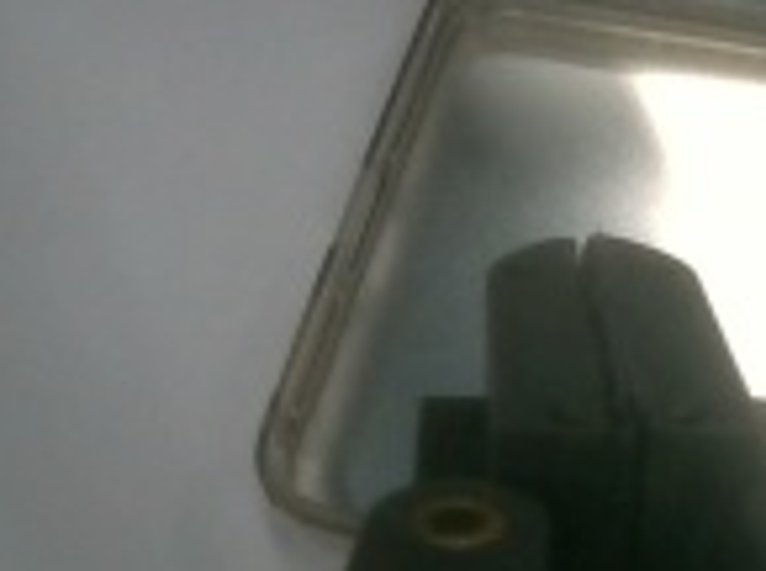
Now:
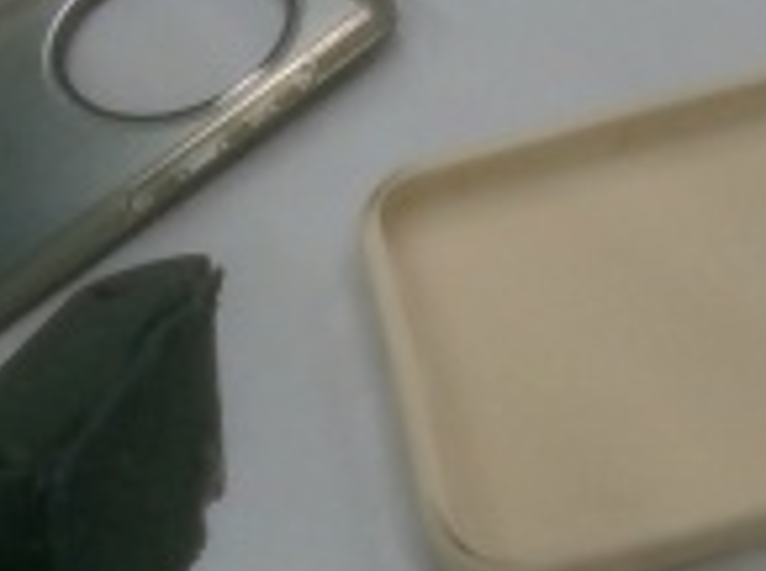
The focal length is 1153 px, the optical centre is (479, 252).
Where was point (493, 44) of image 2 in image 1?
out of view
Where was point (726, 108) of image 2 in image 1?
out of view
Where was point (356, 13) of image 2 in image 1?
out of view
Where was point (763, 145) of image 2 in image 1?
out of view
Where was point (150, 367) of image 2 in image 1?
on the gripper
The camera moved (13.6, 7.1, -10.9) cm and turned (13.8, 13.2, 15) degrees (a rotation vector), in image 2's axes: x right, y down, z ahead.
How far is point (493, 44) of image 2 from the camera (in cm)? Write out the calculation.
In image 1: out of view, so can't triangulate
Depth by eye ≈ 24.0 cm
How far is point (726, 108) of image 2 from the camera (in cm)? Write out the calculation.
In image 1: out of view, so can't triangulate
Depth by eye ≈ 21.8 cm
